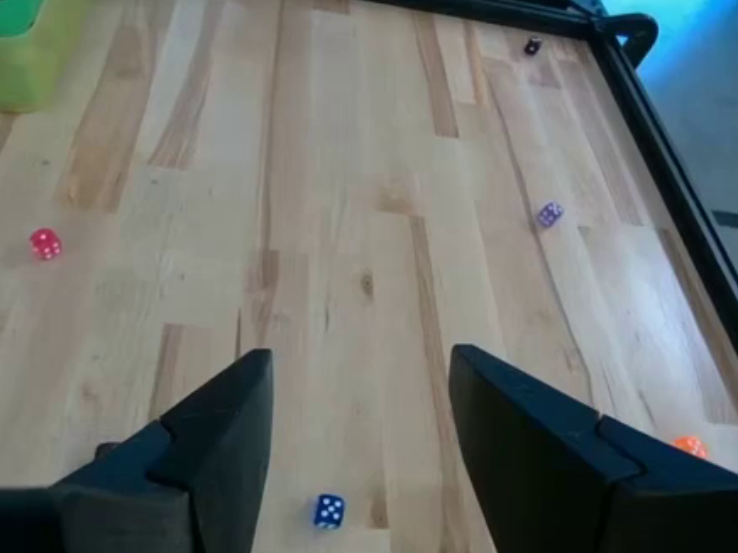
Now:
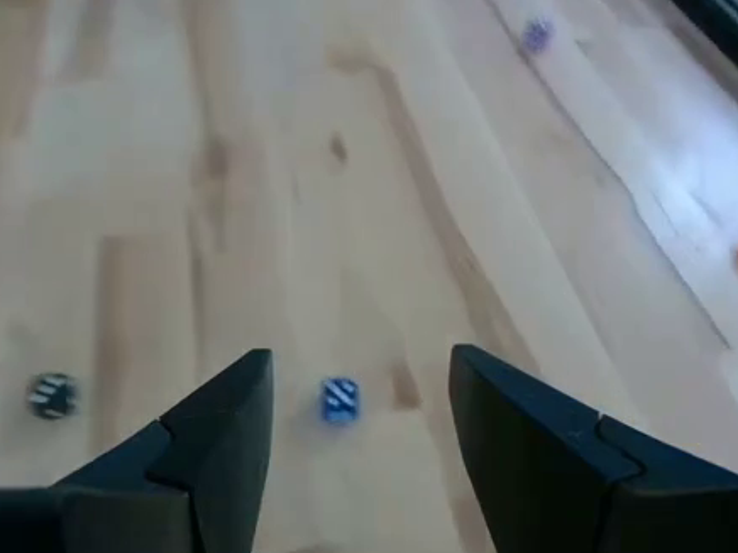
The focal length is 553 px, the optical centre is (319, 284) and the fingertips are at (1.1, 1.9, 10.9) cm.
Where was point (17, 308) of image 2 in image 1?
[91, 374]
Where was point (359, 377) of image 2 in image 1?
[346, 496]
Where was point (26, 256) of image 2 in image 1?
[104, 328]
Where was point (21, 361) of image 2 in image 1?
[88, 423]
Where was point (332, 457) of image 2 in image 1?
out of view
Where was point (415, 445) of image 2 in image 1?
out of view
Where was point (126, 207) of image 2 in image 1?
[190, 299]
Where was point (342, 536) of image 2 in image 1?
out of view
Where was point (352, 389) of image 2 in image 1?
[339, 504]
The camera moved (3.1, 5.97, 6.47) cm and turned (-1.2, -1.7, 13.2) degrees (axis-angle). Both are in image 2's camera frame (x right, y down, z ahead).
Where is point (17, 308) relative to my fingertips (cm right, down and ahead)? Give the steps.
Same point in image 1: (91, 374)
Lens distortion: small
Corrected for the turn = (91, 374) rotated by (1.2, 1.7, -13.2) degrees = (135, 408)
Parallax in x = 135 - 17 = 118 px
Pixels from centre = 135 - 319 = -184 px
Depth = (focal length * move right - pixels from centre * move ahead) / parallax = (553 * 3.1 - (-184) * 6.47) / 118 = (1714.3 - (-1190.48)) / 118 = 2904.78 / 118 = 24.6 cm
Right of the camera ≈ -13.6 cm
Down from the camera ≈ 1.1 cm
From the fingertips = (right, down, depth) - fingertips = (-13.6, 1.1, 24.6) - (1.1, 1.9, 10.9) = (-14.7, -0.8, 13.7) cm
Would closing now pinch that exact spot? no
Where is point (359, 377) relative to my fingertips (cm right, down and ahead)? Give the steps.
Same point in image 1: (346, 496)
Lens distortion: small
Corrected for the turn = (346, 496) rotated by (1.2, 1.7, -13.2) degrees = (408, 470)
Parallax in y = 470 - 377 = 93 px
Pixels from centre = 470 - 284 = 186 px
Depth = (focal length * move down - pixels from centre * move ahead) / parallax = (553 * 5.97 - 186 * 6.47) / 93 = (3301.41 - 1203.42) / 93 = 2097.99 / 93 = 22.6 cm
Right of the camera = (x - centre x) * depth / focal length = (359 - 319) * 22.6 / 553 = 1.6 cm
Down from the camera = (y - centre y) * depth / focal length = (377 - 284) * 22.6 / 553 = 3.8 cm
From the fingertips = (right, down, depth) - fingertips = (1.6, 3.8, 22.6) - (1.1, 1.9, 10.9) = (0.5, 1.9, 11.7) cm
Would closing now pinch that exact spot? no
